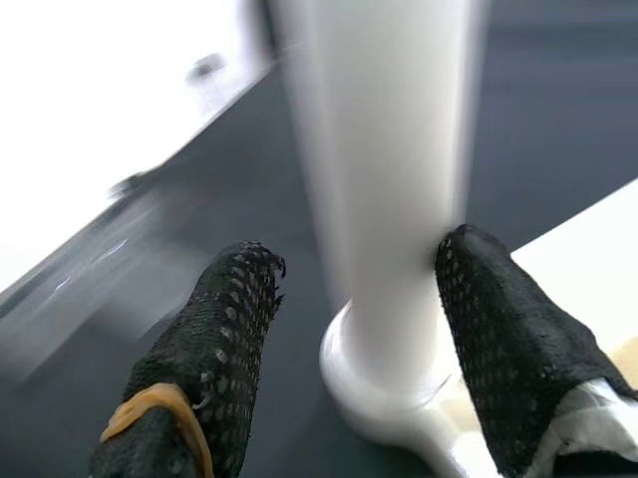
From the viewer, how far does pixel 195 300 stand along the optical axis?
72 mm

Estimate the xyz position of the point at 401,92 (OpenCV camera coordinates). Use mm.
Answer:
(15, -26, 75)

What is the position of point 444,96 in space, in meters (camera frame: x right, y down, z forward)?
(0.025, -0.027, 0.079)

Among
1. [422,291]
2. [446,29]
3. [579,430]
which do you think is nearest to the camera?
[579,430]

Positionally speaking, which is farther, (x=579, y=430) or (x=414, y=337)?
(x=414, y=337)

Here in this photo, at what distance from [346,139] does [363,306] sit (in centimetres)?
5.3

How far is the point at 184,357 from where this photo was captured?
0.06 metres

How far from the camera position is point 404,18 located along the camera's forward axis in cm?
7.1

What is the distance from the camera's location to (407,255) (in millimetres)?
98

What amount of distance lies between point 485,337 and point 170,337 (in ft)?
0.17

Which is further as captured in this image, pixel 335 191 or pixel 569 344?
pixel 335 191

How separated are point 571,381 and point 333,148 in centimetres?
5.7

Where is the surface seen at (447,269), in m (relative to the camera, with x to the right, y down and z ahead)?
(0.029, 0.008, 0.091)

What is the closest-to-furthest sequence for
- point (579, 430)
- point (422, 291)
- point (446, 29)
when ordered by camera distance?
point (579, 430), point (446, 29), point (422, 291)

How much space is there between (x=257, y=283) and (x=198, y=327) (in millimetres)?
23

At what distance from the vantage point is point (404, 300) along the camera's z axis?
0.11 metres

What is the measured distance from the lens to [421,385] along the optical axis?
144mm

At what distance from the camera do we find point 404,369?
13.9 cm

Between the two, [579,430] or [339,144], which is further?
[339,144]

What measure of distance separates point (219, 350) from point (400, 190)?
0.05m

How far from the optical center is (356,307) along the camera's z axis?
4.77 inches

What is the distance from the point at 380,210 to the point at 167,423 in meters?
0.06

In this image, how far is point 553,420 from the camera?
56 millimetres
